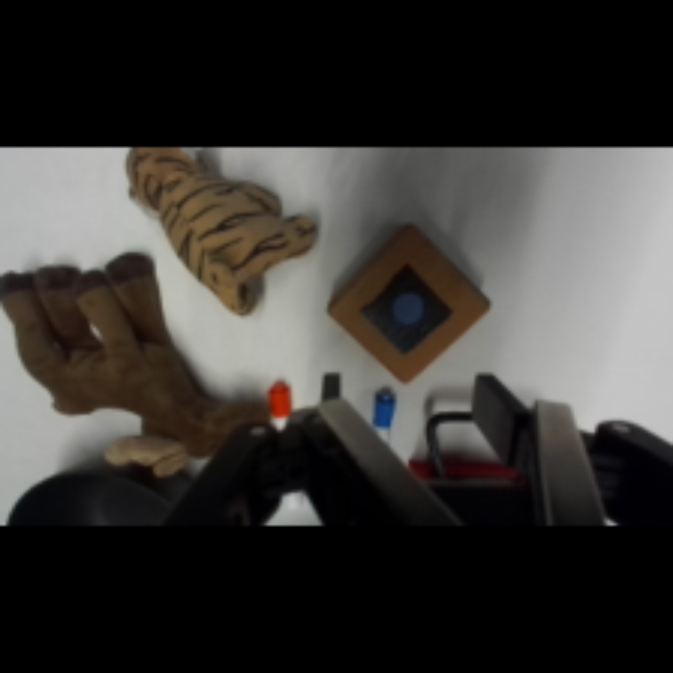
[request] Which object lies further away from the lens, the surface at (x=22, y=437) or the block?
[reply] surface at (x=22, y=437)
